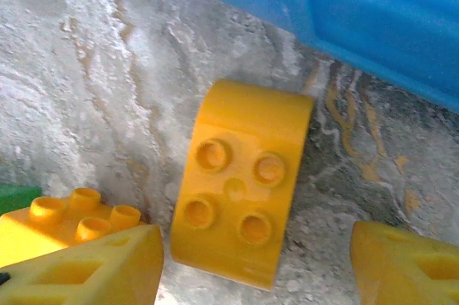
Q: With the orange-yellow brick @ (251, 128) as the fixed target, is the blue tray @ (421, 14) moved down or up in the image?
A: down
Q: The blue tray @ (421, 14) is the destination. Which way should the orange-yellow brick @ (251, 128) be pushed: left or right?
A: right
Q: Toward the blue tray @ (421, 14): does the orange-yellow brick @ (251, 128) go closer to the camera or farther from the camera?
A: closer
